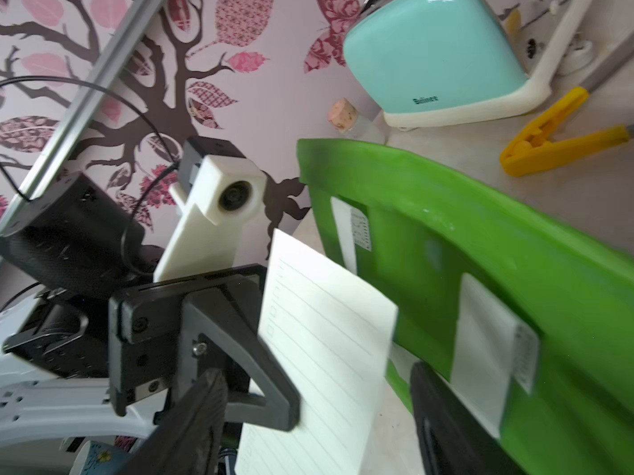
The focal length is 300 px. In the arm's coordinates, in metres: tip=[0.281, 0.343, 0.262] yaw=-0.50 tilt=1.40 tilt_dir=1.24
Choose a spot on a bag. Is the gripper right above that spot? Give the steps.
Bag: at (596, 303)
Where the gripper would land: (373, 411)
Gap right in the picture ≈ 0.075 m
Gap up in the picture ≈ 0.004 m
Picture right, in the arm's axes = (cos(yaw), sin(yaw)) = (cos(-0.50), sin(-0.50)) = (0.878, -0.479)
Picture up, in the arm's axes = (-sin(yaw), cos(yaw)) = (0.479, 0.878)
Move = gap right × picture right + gap up × picture up = 0.075 × (0.878, -0.479) + 0.004 × (0.479, 0.878) = (0.068, -0.032) m
Goal = tip + move = (0.281, 0.343) + (0.068, -0.032) = (0.349, 0.311) m
Length of the move = √(0.068² + (-0.032)²) = 0.075 m
Lined up (within 0.02 m)? 0.075 ≥ 0.02, so no
